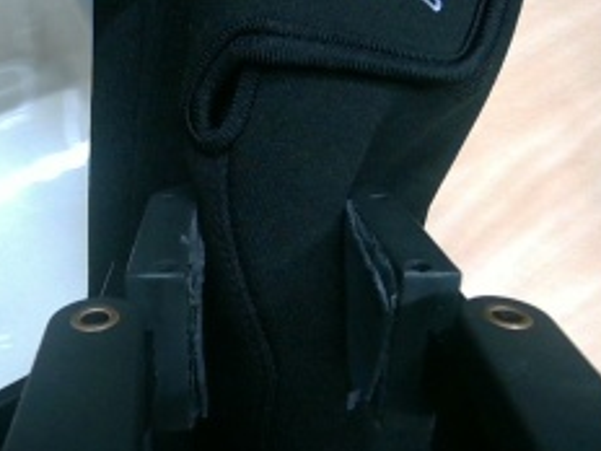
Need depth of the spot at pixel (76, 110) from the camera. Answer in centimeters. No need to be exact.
28 cm
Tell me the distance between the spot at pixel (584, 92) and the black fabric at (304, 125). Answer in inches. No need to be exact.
14 in
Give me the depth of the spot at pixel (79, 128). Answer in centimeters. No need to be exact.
28 cm
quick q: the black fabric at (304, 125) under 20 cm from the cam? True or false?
true
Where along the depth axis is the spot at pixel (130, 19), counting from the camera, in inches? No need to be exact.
4 in
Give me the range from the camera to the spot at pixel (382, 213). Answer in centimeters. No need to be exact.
9 cm
